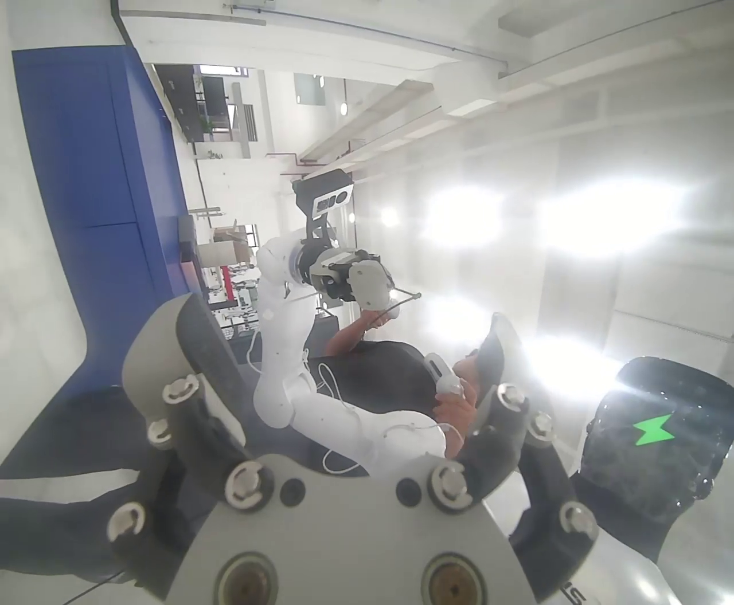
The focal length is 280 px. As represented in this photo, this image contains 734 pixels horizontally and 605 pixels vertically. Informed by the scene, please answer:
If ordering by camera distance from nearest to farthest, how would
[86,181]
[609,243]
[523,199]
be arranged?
[86,181] < [609,243] < [523,199]

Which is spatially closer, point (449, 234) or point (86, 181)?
point (86, 181)

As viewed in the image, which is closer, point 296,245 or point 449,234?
point 296,245

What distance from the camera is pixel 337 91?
645.2 cm

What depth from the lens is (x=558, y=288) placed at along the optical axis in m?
4.981

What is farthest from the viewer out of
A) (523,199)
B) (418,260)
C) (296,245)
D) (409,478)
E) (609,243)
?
(418,260)

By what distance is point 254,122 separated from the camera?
686.7 cm

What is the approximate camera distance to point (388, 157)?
23.697ft

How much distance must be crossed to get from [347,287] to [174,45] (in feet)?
17.032

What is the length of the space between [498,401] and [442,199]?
6952mm

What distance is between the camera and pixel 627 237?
162.59 inches

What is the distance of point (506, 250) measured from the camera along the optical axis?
549.5cm

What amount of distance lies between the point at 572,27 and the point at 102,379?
6878 millimetres

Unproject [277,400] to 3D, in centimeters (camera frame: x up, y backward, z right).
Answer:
(-19.9, -55.7, -16.2)

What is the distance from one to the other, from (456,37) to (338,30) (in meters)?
2.092

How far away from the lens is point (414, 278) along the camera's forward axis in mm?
7202

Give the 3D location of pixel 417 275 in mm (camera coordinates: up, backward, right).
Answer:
(703, -7136, 1570)

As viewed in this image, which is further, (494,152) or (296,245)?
(494,152)

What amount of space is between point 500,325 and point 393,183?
7886mm

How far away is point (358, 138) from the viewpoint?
7.211m

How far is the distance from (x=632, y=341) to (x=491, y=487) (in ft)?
20.337

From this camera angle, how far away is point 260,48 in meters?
3.648

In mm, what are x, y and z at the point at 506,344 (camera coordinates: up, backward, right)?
(-16, -103, 57)
